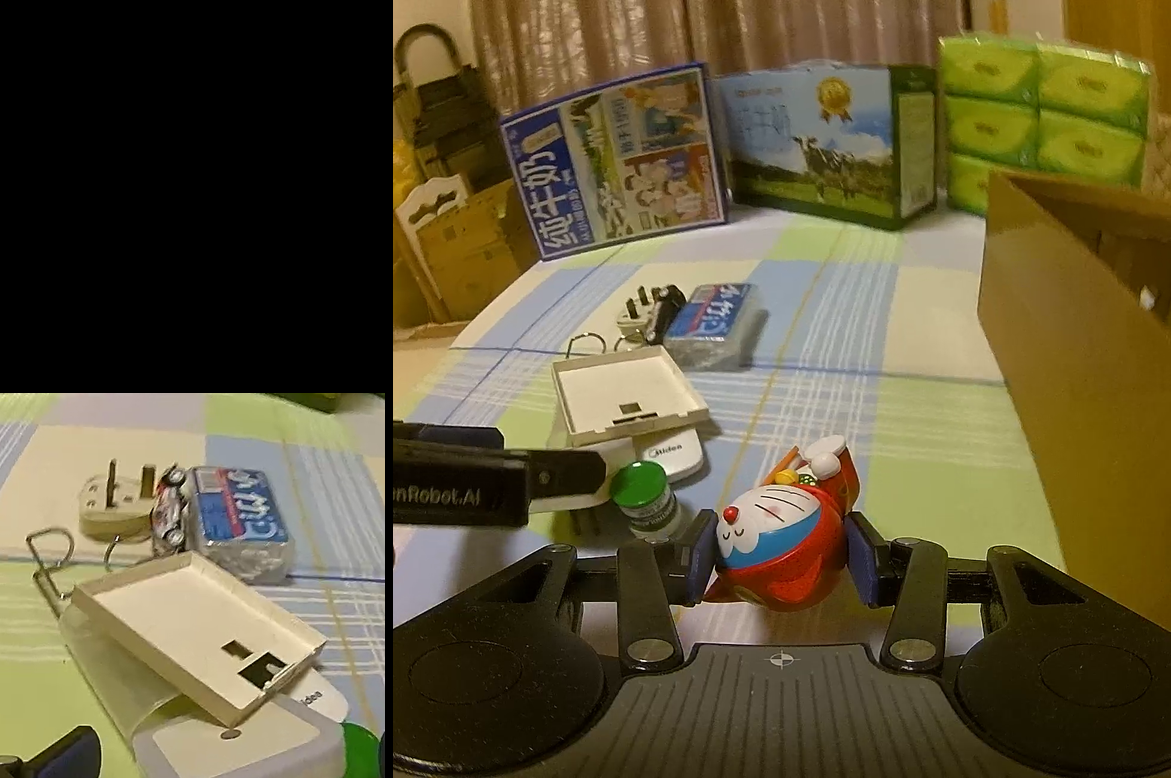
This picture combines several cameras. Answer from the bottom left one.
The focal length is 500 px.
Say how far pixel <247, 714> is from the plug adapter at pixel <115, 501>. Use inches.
6.8 in

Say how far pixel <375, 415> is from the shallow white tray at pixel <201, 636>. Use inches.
16.8 in

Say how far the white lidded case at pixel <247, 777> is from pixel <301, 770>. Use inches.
0.7 in

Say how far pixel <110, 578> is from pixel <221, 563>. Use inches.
3.1 in

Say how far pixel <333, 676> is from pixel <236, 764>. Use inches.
4.5 in

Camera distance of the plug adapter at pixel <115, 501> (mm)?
300 mm

